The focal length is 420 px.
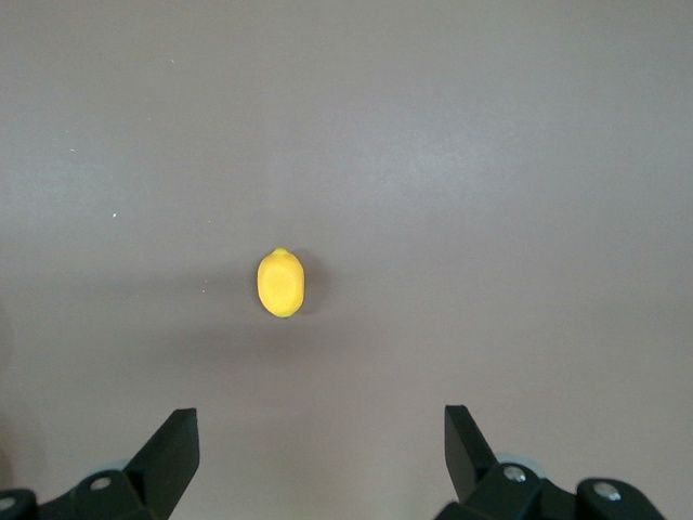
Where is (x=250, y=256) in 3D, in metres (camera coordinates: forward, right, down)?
(0.579, -0.136, -0.008)

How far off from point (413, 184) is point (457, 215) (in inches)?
2.88

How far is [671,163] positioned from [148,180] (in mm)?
705

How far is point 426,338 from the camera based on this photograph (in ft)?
1.941

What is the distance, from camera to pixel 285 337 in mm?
594

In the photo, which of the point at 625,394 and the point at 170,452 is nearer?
the point at 170,452

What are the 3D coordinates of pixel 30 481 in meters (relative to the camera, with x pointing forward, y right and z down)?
(0.626, -0.479, 0.331)

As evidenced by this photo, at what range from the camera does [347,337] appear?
59.3cm

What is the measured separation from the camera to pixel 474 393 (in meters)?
0.601

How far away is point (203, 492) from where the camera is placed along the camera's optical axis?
62.6 centimetres

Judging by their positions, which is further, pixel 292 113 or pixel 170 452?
pixel 292 113

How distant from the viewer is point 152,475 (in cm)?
11.5

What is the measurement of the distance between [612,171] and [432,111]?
10.07 inches

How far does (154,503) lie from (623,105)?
0.657 metres

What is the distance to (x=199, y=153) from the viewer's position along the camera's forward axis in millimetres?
561

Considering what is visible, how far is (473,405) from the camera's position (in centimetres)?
60.4
